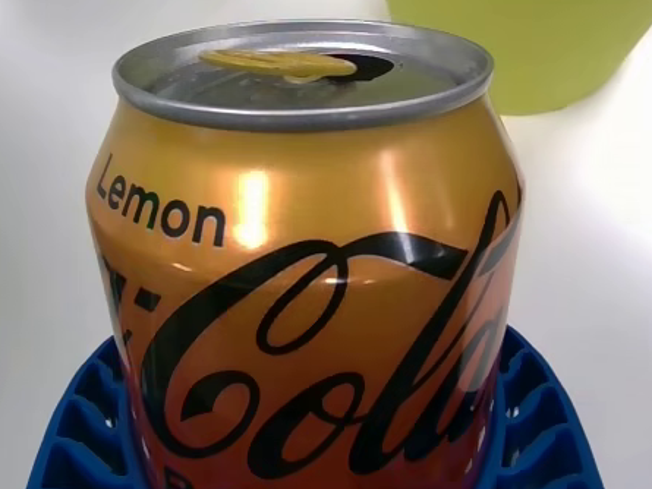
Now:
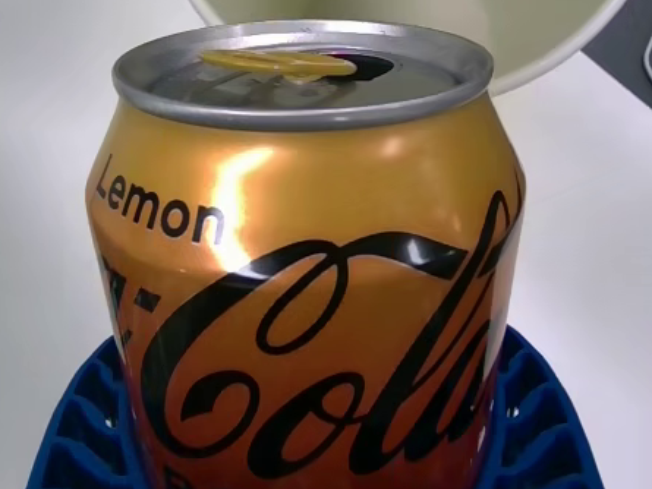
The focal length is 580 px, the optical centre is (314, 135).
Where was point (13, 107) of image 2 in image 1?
[78, 67]
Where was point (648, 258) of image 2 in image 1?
out of view
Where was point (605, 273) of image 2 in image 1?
out of view
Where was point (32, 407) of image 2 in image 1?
[31, 409]
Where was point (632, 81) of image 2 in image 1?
out of view
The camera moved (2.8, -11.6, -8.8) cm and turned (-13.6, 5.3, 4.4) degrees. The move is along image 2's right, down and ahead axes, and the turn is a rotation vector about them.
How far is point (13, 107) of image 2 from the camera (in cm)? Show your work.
Same point in image 1: (78, 67)
Lens distortion: small
Corrected for the turn = (78, 67) rotated by (13.6, -5.3, -4.4) degrees = (-14, -63)
Disparity in y = -63 - 107 = -170 px
Pixels from centre = -63 - 135 = -198 px
Depth = (focal length * move down - pixels from centre * move ahead) / disparity = (580 * (-11.6) - (-198) * (-8.8)) / (-170) = (-6728 - 1742.4) / (-170) = -8470.4 / (-170) = 49.8 cm
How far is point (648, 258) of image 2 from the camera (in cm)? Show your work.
Same point in image 1: out of view, so can't triangulate
Estimated depth ~ 41.3 cm
